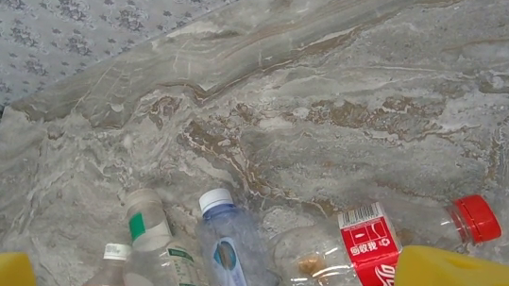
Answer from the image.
For a person standing where the camera is and facing the same way, which hand, left or right, is farther from the red bottle cap at pixel (477, 212)?
Answer: left
Mirror this picture across its horizontal midline: is the red bottle cap at pixel (477, 212) now left or right of centre?
Answer: right
